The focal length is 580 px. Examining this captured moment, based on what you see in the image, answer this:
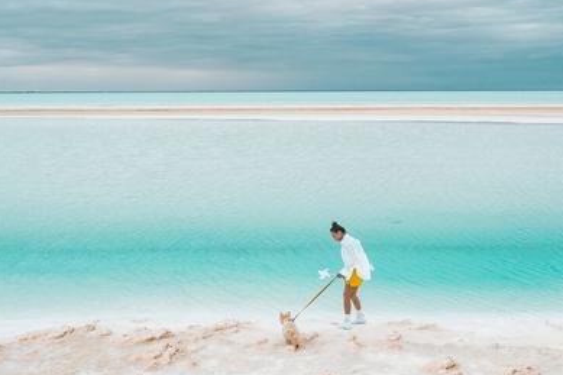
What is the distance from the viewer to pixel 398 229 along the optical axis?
53.6 feet

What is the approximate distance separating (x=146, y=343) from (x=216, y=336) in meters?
0.98

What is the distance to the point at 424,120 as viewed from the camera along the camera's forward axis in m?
64.7

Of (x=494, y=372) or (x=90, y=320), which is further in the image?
(x=90, y=320)

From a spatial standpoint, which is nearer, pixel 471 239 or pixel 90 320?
pixel 90 320

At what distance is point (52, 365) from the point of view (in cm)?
825

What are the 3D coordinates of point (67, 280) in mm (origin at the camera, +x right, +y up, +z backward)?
(-4527, -1957, -13026)

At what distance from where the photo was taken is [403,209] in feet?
62.0

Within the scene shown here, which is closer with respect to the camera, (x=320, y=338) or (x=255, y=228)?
(x=320, y=338)

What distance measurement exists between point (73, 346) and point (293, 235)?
8037 millimetres

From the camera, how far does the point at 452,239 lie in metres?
15.1

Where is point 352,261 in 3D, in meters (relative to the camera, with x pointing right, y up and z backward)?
(1.13, -1.16, -9.13)

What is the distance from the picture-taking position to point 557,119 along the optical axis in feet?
206

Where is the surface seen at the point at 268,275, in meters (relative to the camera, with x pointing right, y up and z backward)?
(-0.26, -1.90, -12.71)

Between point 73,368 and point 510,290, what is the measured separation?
26.0 ft

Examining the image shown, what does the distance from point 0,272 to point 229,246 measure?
511 centimetres

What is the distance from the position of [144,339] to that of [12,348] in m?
1.84

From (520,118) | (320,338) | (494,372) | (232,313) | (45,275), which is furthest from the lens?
(520,118)

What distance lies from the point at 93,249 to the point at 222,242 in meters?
3.21

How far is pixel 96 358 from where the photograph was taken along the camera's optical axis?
8.40 meters

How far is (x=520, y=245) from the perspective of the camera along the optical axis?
47.1 feet

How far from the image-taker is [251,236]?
1607 centimetres

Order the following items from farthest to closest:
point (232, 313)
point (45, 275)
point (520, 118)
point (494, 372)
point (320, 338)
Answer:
1. point (520, 118)
2. point (45, 275)
3. point (232, 313)
4. point (320, 338)
5. point (494, 372)
